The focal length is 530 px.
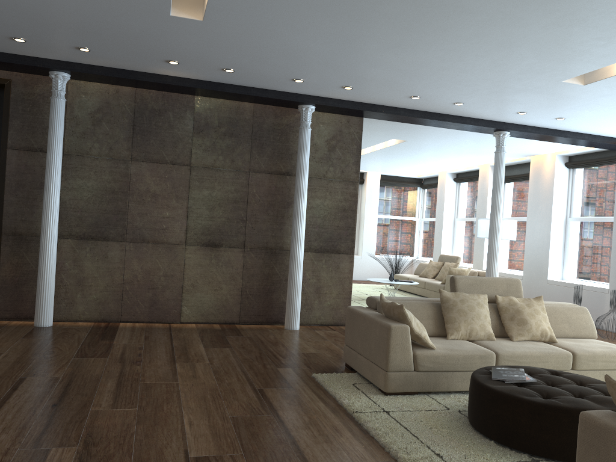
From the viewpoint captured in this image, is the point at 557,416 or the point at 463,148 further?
the point at 463,148

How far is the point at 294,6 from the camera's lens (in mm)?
4082

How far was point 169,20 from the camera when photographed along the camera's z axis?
455 cm

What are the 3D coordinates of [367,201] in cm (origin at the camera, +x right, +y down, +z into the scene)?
(165, -82, 1472)

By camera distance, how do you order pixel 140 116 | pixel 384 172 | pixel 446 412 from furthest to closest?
pixel 384 172
pixel 140 116
pixel 446 412

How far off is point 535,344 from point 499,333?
336 millimetres

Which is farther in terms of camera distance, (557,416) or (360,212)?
(360,212)

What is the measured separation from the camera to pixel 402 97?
21.4 ft

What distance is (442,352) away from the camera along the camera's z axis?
4371 millimetres

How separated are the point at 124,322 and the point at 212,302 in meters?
1.10

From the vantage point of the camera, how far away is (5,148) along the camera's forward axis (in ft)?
20.3

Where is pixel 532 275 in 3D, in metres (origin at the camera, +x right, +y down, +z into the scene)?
(4.34, 0.85, 10.31)

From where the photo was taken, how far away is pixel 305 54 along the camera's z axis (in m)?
5.18

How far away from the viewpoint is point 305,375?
475 centimetres

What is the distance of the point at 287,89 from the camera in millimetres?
6555

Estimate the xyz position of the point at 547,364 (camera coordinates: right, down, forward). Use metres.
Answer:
(2.08, 1.16, 4.63)

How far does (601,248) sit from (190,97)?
725 centimetres

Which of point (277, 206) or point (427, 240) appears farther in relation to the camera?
point (427, 240)

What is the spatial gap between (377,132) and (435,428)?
6075 millimetres

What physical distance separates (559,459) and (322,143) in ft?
16.3

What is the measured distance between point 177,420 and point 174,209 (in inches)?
145

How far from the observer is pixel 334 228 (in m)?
7.31

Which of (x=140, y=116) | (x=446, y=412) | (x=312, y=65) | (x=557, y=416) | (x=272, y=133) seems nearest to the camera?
(x=557, y=416)
